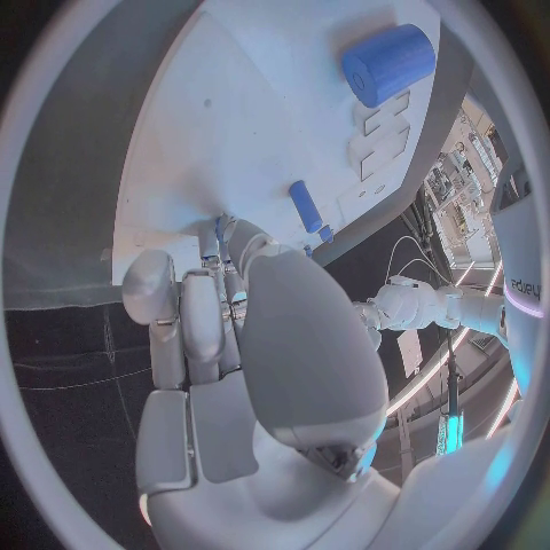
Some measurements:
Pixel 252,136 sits 0.088 m from the camera.
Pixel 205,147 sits 0.078 m from the camera.
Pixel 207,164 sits 0.089 m from the camera.
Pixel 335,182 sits 0.170 m from the camera.
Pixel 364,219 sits 0.371 m from the camera.
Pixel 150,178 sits 0.072 m from the camera.
